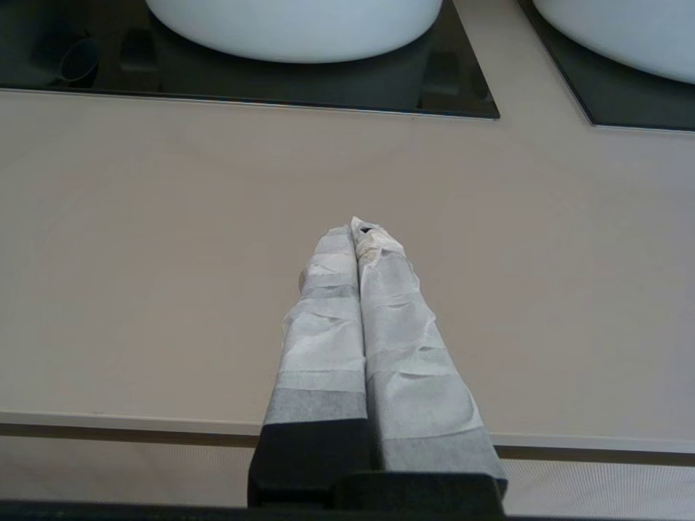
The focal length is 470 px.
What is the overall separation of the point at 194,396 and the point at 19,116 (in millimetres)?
268

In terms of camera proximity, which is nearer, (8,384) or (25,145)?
(8,384)

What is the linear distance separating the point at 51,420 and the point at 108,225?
11.9 cm

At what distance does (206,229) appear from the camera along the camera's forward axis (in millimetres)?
277

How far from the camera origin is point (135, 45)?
1.316 ft

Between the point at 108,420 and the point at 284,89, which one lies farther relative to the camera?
the point at 284,89

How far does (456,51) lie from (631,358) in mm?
315

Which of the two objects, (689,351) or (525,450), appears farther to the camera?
(689,351)

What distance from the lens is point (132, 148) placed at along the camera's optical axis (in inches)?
12.50

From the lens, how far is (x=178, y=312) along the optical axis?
9.42 inches

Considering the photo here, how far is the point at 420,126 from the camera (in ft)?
1.195

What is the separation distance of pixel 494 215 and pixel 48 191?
28.8cm

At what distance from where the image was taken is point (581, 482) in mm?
224

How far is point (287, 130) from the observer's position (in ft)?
1.132

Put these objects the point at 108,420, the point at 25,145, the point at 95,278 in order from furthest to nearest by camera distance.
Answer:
the point at 25,145
the point at 95,278
the point at 108,420

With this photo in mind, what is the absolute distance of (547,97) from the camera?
40.7 cm

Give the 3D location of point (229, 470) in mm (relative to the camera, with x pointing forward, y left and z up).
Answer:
(211, 55, -97)

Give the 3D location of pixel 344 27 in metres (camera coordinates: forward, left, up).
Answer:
(0.386, 0.003, 0.194)

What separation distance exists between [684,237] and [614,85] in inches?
7.10

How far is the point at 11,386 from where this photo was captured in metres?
0.205

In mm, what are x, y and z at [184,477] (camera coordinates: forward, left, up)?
(211, 76, -101)

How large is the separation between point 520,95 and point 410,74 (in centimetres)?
9.5

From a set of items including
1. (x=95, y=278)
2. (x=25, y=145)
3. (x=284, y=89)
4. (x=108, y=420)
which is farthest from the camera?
(x=284, y=89)
